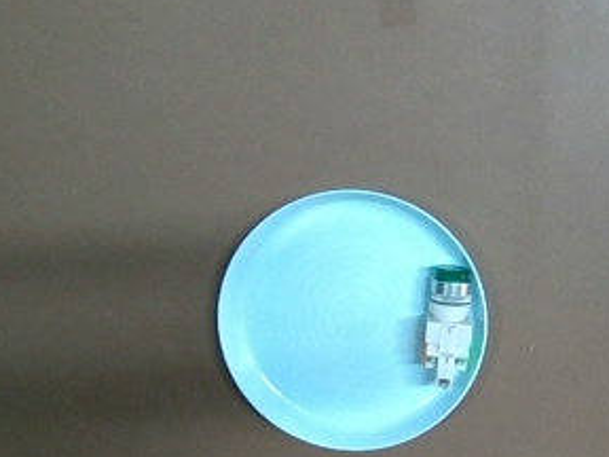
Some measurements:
| measured depth of point x=132, y=379 (m) | 0.611 |
| point x=546, y=326 range from camera (m) | 0.556 |
| depth at point x=37, y=225 (m) | 0.605 |
| distance camera to point x=409, y=250 (m) | 0.562 |
